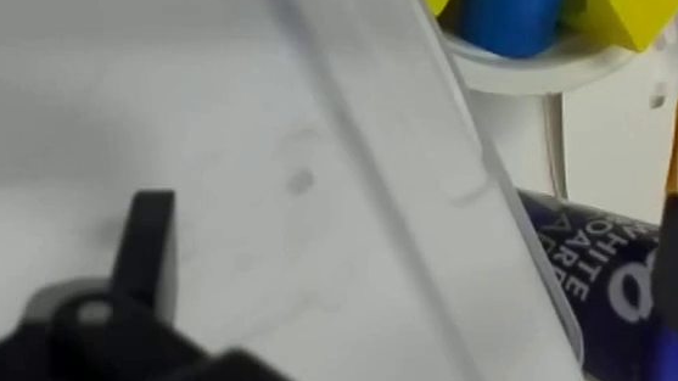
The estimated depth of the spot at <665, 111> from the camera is 38 centimetres.
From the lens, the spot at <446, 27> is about 29 centimetres away.
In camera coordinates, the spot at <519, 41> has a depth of 28 centimetres.
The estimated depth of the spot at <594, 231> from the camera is 24 centimetres.
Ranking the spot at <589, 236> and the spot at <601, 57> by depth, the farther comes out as the spot at <601, 57>.
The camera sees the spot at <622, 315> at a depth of 22 centimetres.
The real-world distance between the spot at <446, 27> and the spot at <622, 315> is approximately 11 centimetres.
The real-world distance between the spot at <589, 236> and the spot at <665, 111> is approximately 16 centimetres.
